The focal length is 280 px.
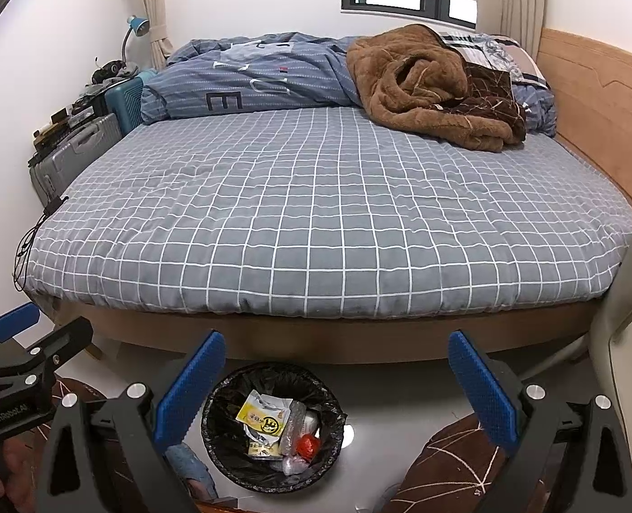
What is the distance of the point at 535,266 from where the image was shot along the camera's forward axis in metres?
0.363

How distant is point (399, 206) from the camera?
48.3 cm

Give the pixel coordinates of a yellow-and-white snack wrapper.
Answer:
(263, 418)

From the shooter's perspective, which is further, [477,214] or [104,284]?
[477,214]

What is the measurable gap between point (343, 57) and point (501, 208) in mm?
878

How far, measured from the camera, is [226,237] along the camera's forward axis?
0.433 m

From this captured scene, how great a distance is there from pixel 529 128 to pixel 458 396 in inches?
46.56

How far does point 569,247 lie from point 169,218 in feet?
2.553

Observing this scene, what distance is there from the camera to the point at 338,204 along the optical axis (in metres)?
0.490

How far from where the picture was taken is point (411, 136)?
0.762m

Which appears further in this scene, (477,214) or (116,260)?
(477,214)

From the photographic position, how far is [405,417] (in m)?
0.669

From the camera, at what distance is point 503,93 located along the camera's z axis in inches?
32.09

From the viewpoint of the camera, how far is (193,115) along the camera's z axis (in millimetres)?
1018

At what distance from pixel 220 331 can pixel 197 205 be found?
24.4cm

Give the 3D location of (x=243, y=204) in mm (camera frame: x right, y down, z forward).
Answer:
(-138, -98, 512)

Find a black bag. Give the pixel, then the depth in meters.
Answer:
(224, 441), 0.475 meters

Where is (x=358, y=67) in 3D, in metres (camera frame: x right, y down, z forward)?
(0.146, -0.713, 0.864)

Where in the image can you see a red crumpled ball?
[308,445]
